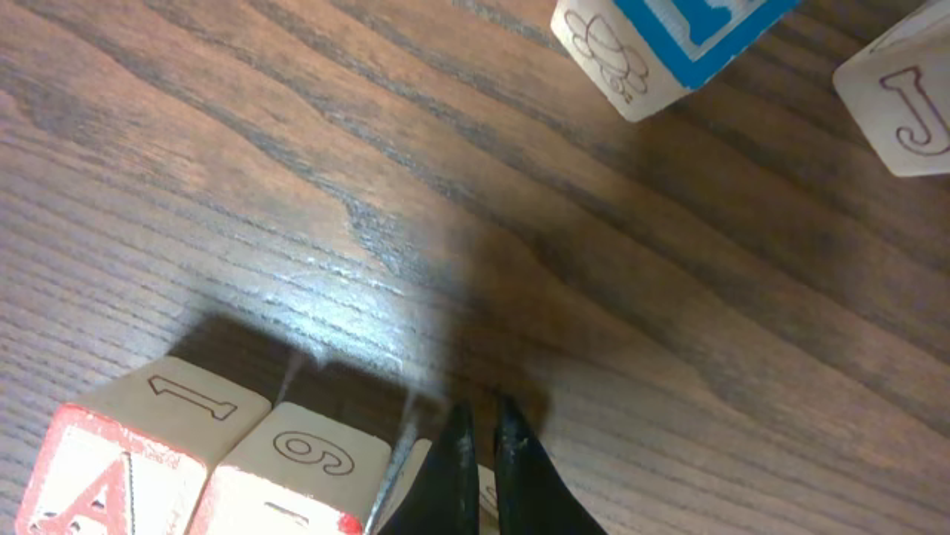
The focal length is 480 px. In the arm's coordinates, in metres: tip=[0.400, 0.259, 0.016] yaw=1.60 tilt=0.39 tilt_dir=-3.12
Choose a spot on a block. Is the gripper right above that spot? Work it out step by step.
Block: at (140, 439)
Going straight down, the gripper lands at: (469, 404)
Offset right in the image ≈ -0.061 m
Offset up in the image ≈ 0.003 m
Image right, in the arm's axes = (cos(yaw), sin(yaw)) = (cos(1.60), sin(1.60)) = (-0.029, 1.000)
Image up, in the arm's axes = (-sin(yaw), cos(yaw)) = (-1.000, -0.029)
Move = offset right × image right + offset up × image up = -0.061 × (-0.029, 1.000) + 0.003 × (-1.000, -0.029) = (-0.001, -0.061) m
Goal = tip + move = (0.400, 0.259) + (-0.001, -0.061) = (0.399, 0.198) m
Length of the move = √((-0.001)² + (-0.061)²) = 0.061 m
Lined up (within 0.02 m)? 0.061 ≥ 0.02, so no
